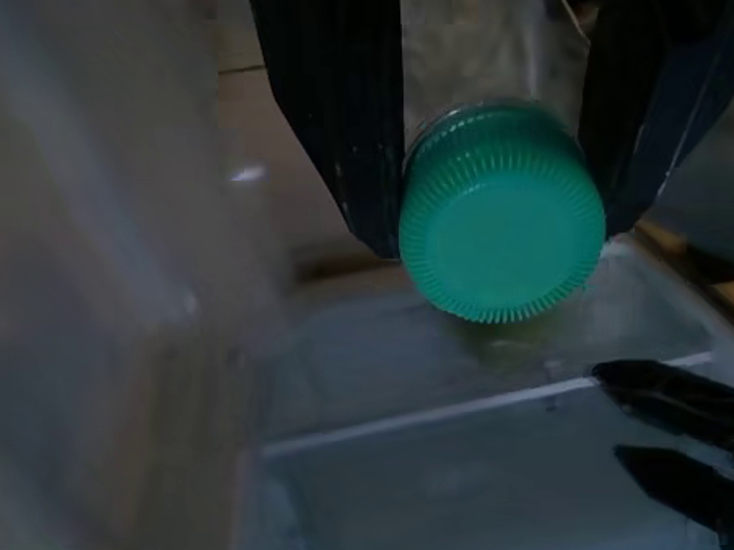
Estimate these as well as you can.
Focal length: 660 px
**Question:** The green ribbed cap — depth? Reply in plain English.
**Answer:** The camera is 87 millimetres from the green ribbed cap.

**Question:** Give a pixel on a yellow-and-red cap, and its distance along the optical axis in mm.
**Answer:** I don't see the yellow-and-red cap anywhere in the frame.

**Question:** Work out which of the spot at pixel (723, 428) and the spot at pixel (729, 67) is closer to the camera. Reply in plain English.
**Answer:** The spot at pixel (729, 67) is in front.

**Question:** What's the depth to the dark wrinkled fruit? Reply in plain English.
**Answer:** I'd need a view that shows the dark wrinkled fruit, and this one doesn't.

